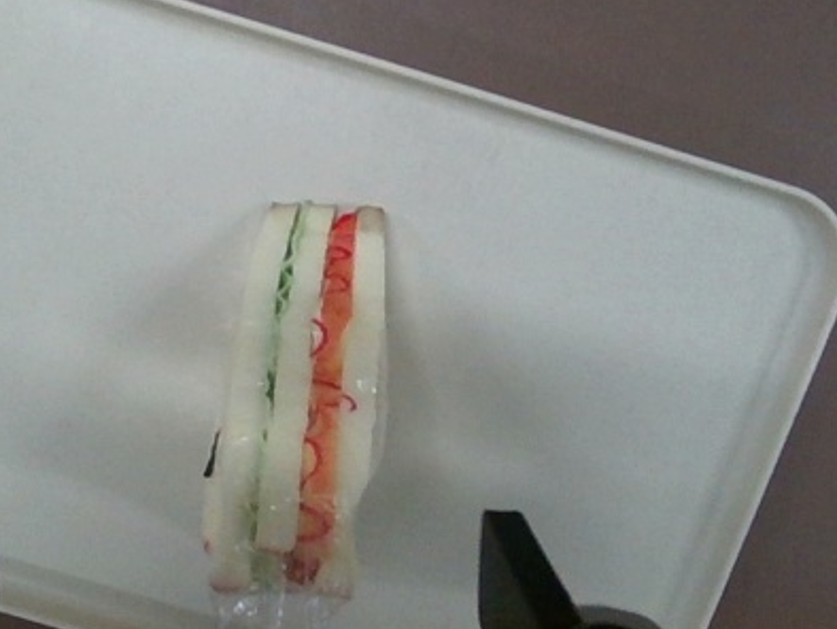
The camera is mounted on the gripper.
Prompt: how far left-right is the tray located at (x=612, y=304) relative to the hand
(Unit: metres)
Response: Right by 0.137 metres

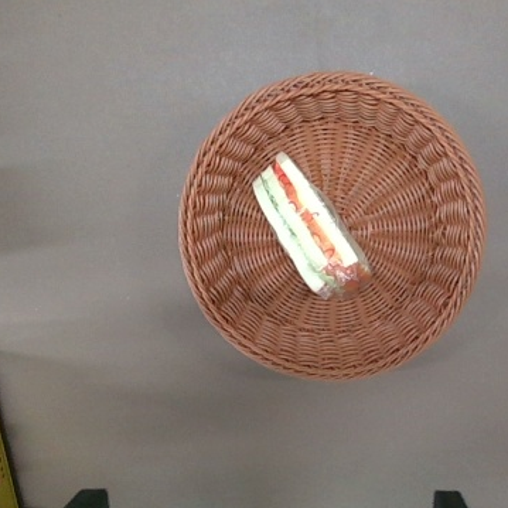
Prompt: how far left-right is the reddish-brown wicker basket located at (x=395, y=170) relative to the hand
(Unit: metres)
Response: Right by 0.093 metres

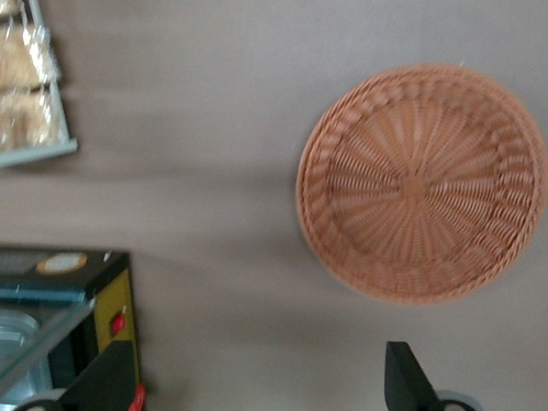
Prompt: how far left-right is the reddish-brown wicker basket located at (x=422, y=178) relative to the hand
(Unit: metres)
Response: Right by 0.177 metres

